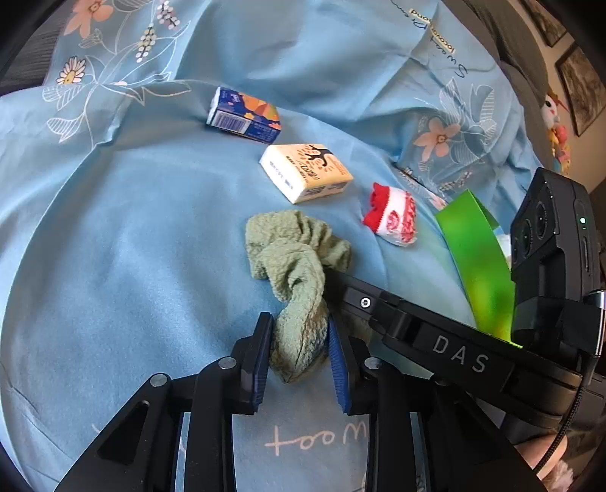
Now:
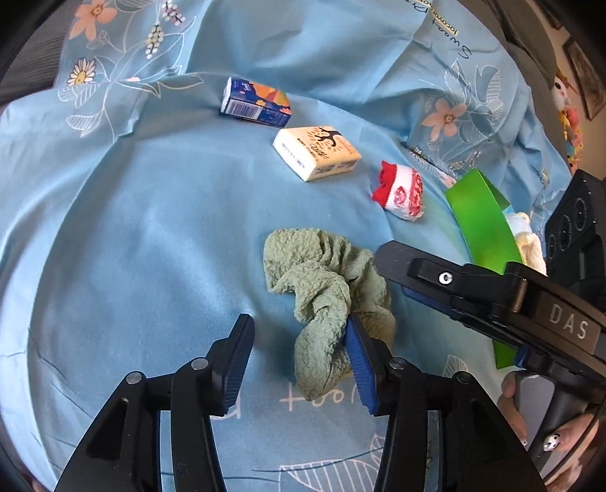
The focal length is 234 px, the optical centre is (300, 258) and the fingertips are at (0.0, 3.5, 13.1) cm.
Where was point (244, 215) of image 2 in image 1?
[225, 240]
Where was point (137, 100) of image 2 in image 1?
[119, 105]
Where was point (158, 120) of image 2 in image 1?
[140, 129]
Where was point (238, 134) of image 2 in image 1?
[223, 149]
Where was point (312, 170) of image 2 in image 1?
[301, 191]
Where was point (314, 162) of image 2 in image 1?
[303, 182]
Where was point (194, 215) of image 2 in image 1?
[171, 239]
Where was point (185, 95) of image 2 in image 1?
[171, 104]
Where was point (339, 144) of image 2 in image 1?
[330, 164]
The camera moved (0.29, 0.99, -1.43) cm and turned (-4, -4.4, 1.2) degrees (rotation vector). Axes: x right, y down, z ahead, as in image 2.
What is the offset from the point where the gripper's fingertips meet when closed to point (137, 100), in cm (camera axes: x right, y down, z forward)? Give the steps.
In image 1: (119, 105)
Lens distortion: too large to triangulate
Estimated depth ≈ 12.8 cm
Right of the camera ≈ -14.0 cm
Down from the camera ≈ -13.7 cm
From the fingertips = (right, down, depth) - fingertips = (-14.0, -13.7, 12.8) - (0.0, 3.5, 13.1) = (-14.0, -17.2, -0.3) cm
Between the fingers? no
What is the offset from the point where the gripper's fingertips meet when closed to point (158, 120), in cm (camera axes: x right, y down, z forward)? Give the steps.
In image 1: (140, 129)
Lens distortion: too large to triangulate
Estimated depth ≈ 15.8 cm
Right of the camera ≈ -13.1 cm
Down from the camera ≈ -12.8 cm
From the fingertips = (right, down, depth) - fingertips = (-13.1, -12.8, 15.8) - (0.0, 3.5, 13.1) = (-13.1, -16.3, 2.7) cm
Between the fingers? no
